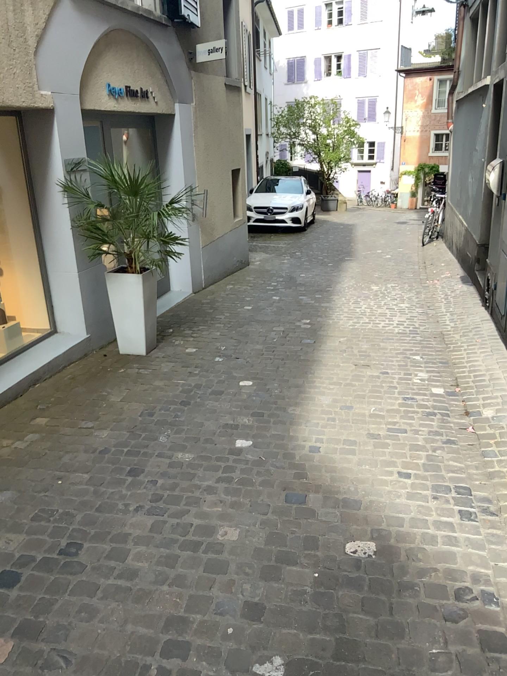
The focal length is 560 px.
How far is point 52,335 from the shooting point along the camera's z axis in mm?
4652

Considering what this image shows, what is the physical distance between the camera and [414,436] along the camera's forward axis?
3.23 metres

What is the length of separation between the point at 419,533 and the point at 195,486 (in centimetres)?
106

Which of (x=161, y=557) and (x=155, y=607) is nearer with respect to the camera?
(x=155, y=607)

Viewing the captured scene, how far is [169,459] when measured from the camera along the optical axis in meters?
3.00

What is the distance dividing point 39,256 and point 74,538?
112 inches

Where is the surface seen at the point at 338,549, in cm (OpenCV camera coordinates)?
(35, 89, 229)

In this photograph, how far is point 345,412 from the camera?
356 cm

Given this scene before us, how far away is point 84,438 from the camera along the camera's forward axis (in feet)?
10.6

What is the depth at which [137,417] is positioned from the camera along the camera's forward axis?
350 centimetres

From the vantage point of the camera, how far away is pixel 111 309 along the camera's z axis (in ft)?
15.0

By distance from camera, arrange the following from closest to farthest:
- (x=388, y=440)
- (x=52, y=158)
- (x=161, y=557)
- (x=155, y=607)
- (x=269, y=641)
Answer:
(x=269, y=641) < (x=155, y=607) < (x=161, y=557) < (x=388, y=440) < (x=52, y=158)

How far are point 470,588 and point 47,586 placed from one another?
5.14 feet

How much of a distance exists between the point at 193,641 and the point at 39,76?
12.2 ft

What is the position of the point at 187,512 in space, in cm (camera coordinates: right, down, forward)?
(-29, 82, 254)

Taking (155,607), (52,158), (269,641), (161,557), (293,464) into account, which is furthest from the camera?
(52,158)

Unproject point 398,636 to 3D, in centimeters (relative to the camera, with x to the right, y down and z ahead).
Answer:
(49, 102, 187)

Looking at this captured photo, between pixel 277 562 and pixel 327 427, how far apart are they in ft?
4.05

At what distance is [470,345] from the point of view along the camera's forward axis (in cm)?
466

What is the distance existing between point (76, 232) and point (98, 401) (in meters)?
1.52

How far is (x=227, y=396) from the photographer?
382cm

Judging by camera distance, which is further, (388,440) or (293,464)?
(388,440)
